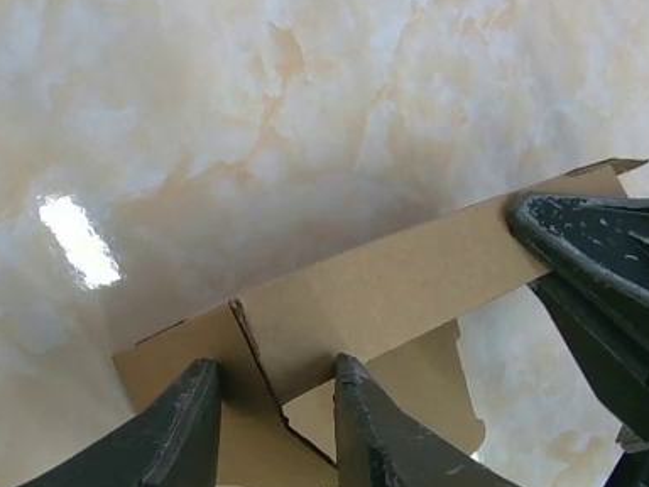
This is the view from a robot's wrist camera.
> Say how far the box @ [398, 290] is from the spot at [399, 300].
0.1 inches
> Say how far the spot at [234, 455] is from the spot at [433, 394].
5.2 inches
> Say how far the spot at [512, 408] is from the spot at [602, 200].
5.8 inches
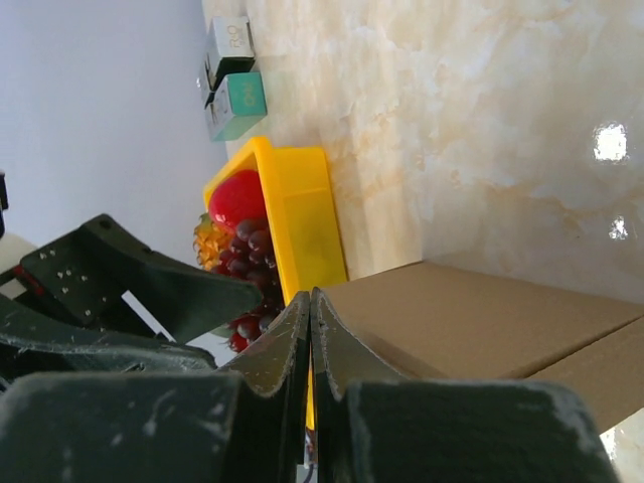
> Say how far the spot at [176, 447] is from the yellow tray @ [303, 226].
11.6 inches
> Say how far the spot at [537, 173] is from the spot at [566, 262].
1.5 inches
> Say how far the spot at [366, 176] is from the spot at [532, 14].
5.9 inches
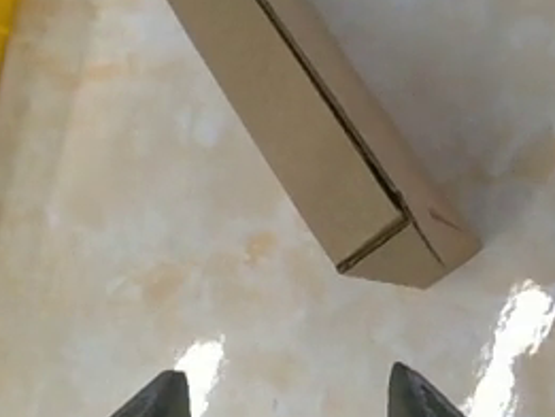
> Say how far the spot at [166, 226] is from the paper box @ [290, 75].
5.1 inches
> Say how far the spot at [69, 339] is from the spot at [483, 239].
7.3 inches
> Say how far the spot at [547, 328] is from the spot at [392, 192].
3.6 inches
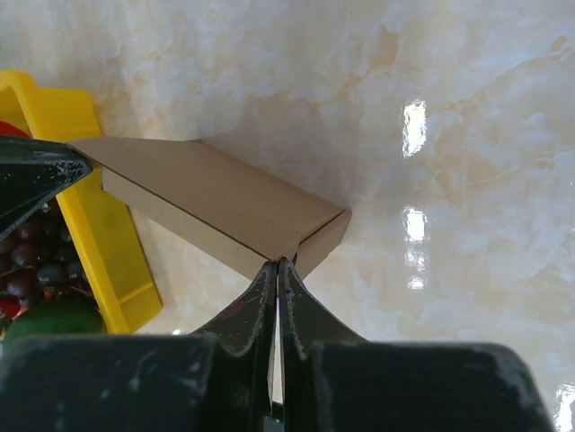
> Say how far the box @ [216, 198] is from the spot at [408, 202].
4.4 inches
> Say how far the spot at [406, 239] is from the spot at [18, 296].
12.4 inches
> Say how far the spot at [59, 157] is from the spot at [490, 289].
9.6 inches
